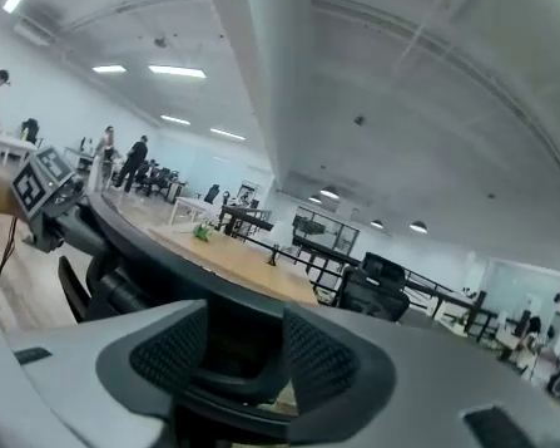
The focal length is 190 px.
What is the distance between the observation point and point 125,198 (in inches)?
149.64

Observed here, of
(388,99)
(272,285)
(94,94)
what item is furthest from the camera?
(94,94)

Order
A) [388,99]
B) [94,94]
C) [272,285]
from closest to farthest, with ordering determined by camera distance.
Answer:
[272,285]
[388,99]
[94,94]

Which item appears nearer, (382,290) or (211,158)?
(382,290)

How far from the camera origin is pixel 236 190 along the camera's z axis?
19.302 feet

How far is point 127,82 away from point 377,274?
25.024 feet

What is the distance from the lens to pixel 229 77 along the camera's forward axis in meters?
3.339

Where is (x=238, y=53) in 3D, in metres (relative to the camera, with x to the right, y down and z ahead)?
(-0.256, -1.216, 1.016)

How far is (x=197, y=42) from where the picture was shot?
7.685 ft

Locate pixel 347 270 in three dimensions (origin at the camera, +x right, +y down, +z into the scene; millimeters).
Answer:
(543, 373, 1498)

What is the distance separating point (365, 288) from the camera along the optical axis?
1351 mm

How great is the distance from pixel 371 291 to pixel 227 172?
548.9 centimetres

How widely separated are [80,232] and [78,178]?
9.2 cm

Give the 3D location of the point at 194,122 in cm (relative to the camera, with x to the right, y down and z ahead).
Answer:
(-283.6, -345.1, 542.5)

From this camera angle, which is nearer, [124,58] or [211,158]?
[124,58]

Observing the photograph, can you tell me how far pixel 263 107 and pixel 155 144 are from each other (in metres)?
5.749

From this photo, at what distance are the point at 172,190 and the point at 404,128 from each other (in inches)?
260.04

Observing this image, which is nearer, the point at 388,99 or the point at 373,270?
the point at 373,270

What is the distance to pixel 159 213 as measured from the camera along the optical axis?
13.415 ft

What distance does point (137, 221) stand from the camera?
2.949 meters

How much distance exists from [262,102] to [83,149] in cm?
618.7

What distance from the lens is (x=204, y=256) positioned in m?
1.147

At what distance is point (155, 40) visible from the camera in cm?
154.9
